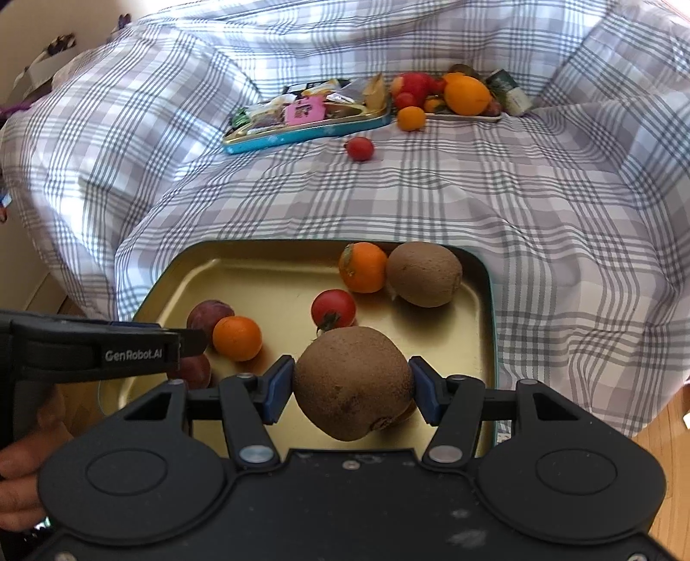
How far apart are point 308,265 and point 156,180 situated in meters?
0.404

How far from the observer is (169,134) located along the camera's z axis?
471mm

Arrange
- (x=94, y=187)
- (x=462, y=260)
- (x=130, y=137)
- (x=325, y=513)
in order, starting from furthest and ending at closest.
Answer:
(x=130, y=137)
(x=94, y=187)
(x=462, y=260)
(x=325, y=513)

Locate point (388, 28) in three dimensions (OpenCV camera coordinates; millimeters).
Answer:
(64, -464, 445)

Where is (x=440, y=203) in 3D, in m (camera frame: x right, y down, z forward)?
(0.090, -0.084, 0.316)

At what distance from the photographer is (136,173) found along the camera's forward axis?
437 millimetres

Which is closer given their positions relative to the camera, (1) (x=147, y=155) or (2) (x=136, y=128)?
(2) (x=136, y=128)

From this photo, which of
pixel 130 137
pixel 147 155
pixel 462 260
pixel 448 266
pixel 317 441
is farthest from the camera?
pixel 147 155

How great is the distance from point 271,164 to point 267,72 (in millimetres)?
331

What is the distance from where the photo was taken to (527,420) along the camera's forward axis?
64mm

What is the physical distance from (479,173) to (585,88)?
0.919 feet

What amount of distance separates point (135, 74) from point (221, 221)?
422 mm

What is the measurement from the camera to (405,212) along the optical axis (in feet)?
1.027

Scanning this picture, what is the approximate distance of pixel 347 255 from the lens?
0.848ft

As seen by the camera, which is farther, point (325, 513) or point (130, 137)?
point (130, 137)

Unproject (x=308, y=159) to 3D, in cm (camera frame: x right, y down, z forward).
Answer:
(-6.4, -17.9, 43.3)

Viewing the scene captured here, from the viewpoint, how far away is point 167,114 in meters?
0.458

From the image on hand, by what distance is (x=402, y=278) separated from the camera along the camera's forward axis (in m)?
0.242

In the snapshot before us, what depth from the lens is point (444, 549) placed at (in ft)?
0.111

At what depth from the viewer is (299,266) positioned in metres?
0.306

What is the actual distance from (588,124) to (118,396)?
637mm

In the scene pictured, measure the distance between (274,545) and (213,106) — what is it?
0.703 meters

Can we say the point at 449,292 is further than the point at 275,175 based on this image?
No
